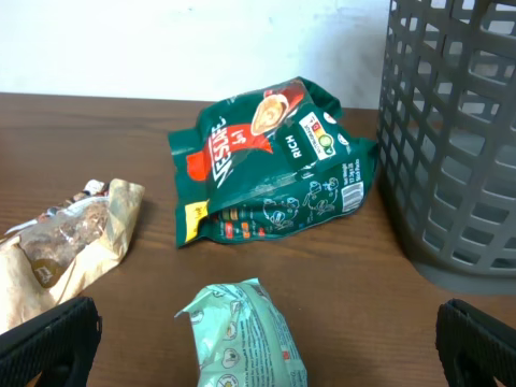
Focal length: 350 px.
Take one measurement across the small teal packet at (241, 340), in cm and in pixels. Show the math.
Real span ~ 6.0 cm
Endpoints: (198, 353), (288, 326)
Span in pixels = sqrt((288 - 198)**2 + (353 - 326)**2) = 94 px
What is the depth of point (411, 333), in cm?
26.6
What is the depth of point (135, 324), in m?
0.265
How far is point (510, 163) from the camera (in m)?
0.204
